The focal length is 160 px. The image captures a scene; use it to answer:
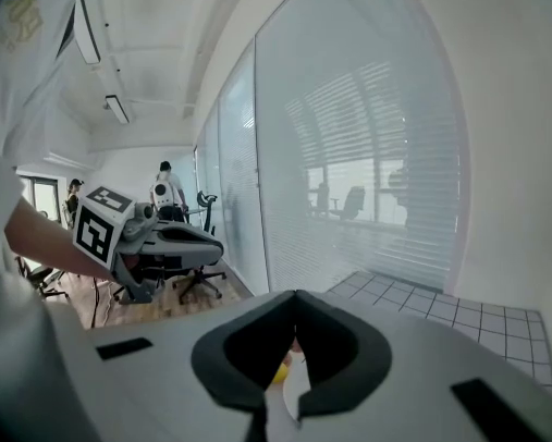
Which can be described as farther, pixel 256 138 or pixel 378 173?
pixel 256 138

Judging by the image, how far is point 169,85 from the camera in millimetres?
2505

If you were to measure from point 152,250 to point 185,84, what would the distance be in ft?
13.693

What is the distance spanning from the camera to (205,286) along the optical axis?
1.787 m

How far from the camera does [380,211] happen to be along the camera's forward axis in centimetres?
46.7

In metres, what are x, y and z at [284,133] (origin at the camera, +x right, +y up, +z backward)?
(0.039, 0.464, -0.799)

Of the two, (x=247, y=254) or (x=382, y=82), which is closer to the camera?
(x=382, y=82)

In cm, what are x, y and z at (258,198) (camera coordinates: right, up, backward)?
(-12.5, 15.8, -115.7)

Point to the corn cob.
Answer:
(280, 372)

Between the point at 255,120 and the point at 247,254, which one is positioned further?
the point at 247,254

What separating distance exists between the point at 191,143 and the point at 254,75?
4.121 m

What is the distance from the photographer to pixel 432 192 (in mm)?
319

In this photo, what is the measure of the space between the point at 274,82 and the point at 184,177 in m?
4.186

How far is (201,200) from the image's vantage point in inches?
63.53

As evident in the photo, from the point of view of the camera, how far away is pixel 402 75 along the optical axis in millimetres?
290

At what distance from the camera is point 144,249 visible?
16.4 centimetres

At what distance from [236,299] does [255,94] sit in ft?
5.913

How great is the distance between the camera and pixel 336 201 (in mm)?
612
